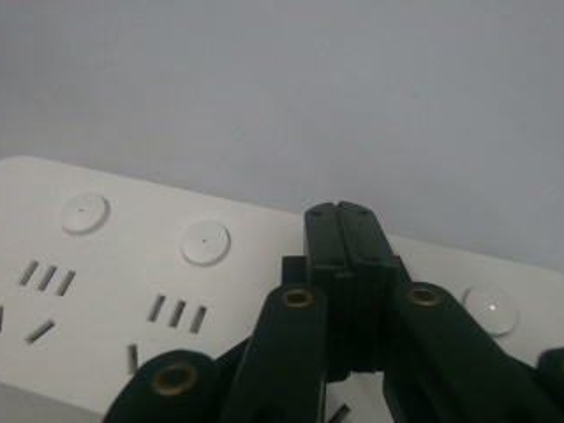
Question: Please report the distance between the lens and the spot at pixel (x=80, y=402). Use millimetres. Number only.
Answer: 99

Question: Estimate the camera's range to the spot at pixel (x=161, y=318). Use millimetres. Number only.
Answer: 108

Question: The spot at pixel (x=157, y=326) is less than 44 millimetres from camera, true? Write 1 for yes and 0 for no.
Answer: 0

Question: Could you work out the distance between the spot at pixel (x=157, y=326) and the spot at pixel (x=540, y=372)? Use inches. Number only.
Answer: 4

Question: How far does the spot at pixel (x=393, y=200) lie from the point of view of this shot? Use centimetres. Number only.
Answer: 16

